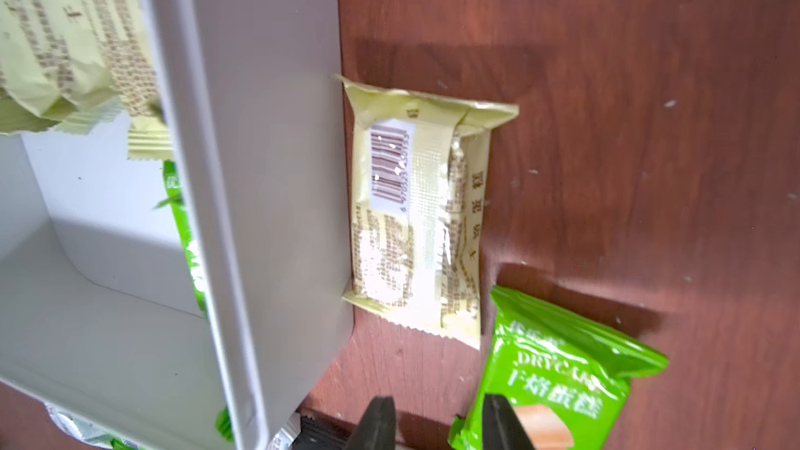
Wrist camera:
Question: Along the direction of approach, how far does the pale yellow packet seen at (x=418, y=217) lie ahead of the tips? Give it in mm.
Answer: The pale yellow packet seen at (x=418, y=217): 33 millimetres.

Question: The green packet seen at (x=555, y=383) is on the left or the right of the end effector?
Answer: Right, as far as I can tell.

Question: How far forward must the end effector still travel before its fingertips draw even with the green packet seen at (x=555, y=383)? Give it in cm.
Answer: About 1.7 centimetres, forward only.

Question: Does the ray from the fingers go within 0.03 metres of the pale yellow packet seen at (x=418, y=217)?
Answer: No

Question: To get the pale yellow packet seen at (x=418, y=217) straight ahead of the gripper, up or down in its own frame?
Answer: Move up.

